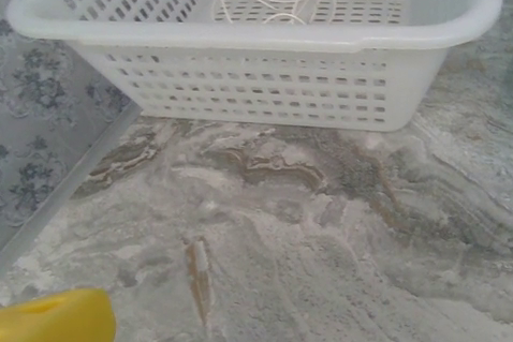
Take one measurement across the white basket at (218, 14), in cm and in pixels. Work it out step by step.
Actual span ≈ 25.1 cm
Edge pixels: (8, 14), (498, 14)
Span in the image = 498 − 8 = 490 px
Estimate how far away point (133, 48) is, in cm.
22.4
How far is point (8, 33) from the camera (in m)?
0.284
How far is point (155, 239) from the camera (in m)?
0.250
